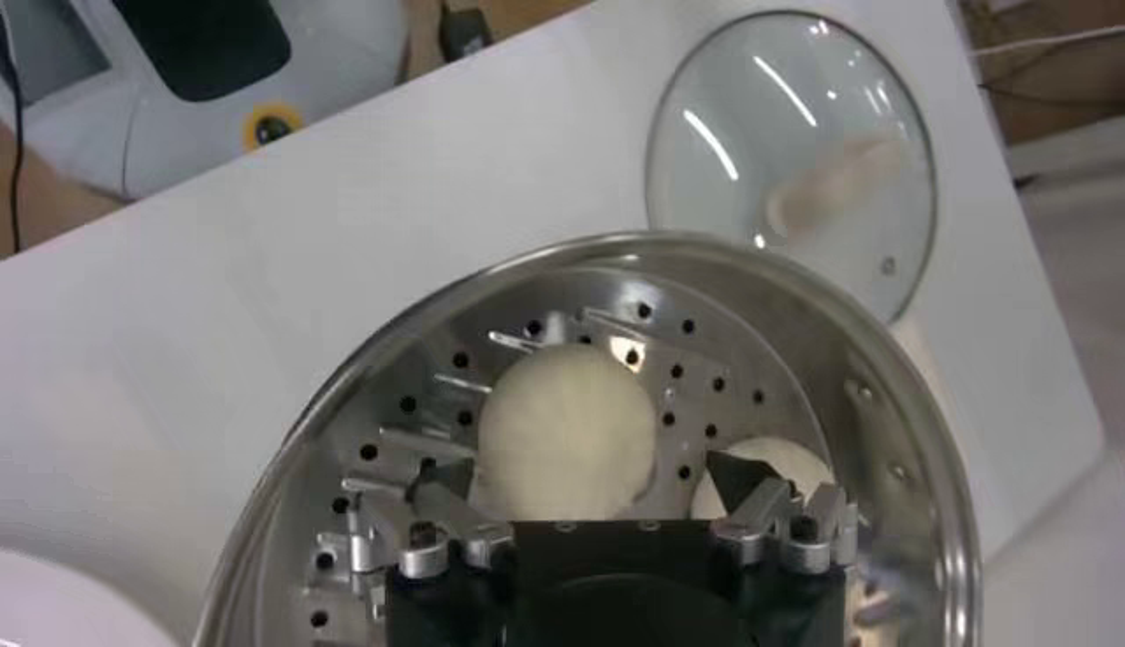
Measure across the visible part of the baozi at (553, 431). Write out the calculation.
True size ≈ 7.9 cm
Edges: (479, 431), (656, 431)
Apparent size = 656 − 479 = 177 px
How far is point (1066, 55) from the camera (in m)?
1.139
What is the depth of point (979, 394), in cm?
54.3
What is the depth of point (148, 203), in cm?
33.7
